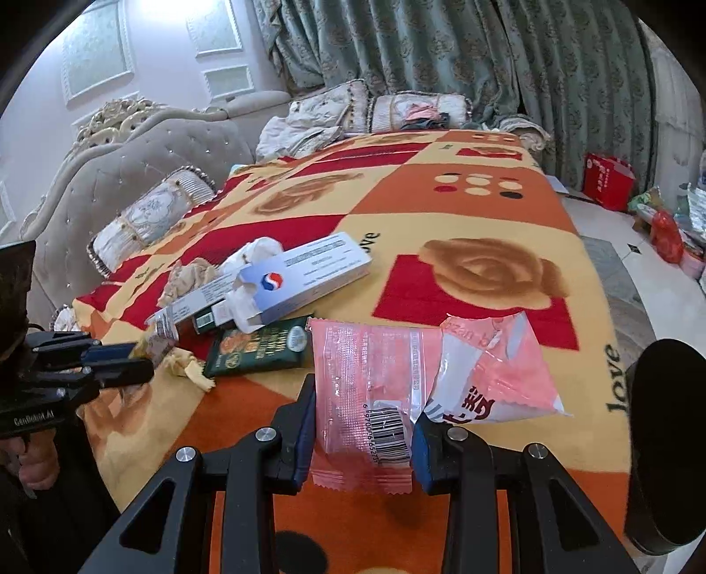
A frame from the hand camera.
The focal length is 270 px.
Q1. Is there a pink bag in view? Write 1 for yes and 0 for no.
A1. 1

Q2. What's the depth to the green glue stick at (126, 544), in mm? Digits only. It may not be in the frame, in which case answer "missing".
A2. missing

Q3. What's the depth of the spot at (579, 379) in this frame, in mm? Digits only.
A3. 127

